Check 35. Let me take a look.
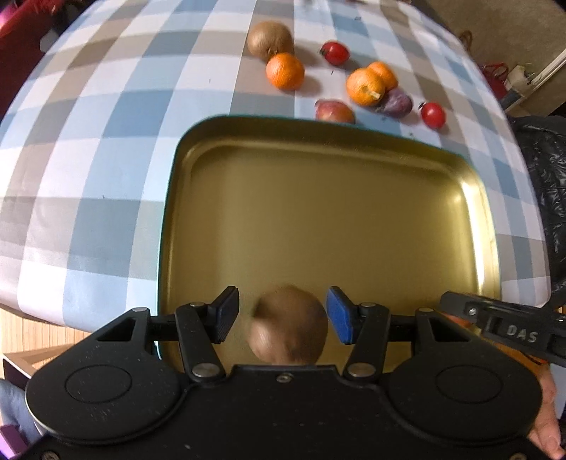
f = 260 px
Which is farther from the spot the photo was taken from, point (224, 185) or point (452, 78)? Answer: point (452, 78)
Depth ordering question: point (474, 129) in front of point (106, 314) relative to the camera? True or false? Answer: false
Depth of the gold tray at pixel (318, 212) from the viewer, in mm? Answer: 217
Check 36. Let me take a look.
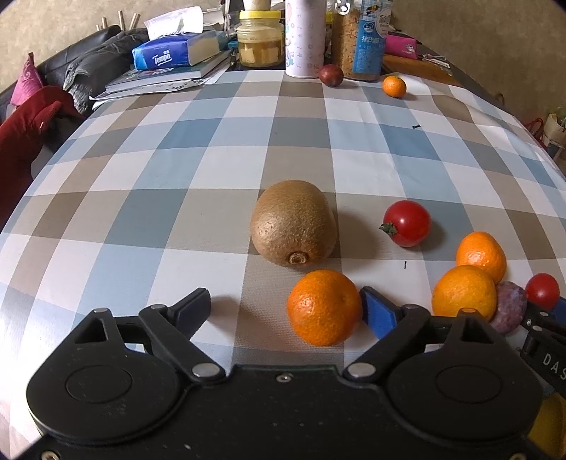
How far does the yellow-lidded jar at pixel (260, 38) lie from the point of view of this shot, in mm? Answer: 368
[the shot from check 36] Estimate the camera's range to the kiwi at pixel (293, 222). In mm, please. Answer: 140
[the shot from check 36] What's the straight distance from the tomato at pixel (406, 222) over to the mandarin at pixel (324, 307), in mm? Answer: 86
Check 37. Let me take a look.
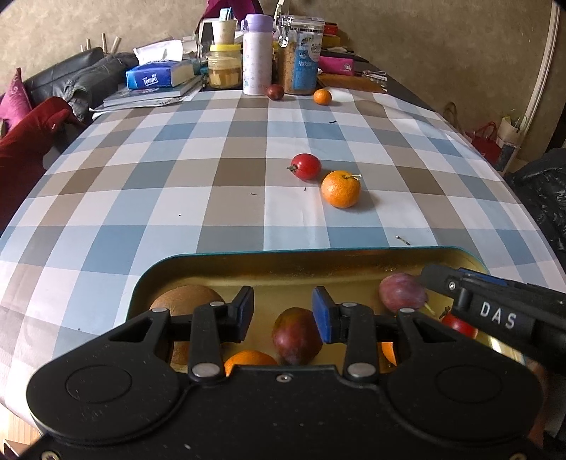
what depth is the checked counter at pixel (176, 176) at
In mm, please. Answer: 313
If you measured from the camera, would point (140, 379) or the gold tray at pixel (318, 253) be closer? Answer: point (140, 379)
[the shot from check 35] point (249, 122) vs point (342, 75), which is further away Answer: point (342, 75)
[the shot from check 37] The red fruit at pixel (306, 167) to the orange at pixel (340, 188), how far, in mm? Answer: 56
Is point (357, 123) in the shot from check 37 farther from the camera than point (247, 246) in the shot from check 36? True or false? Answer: true
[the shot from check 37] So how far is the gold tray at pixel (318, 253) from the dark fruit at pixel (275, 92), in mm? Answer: 419
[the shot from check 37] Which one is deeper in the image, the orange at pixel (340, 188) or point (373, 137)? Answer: point (373, 137)
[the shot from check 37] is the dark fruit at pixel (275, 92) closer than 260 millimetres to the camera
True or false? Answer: false
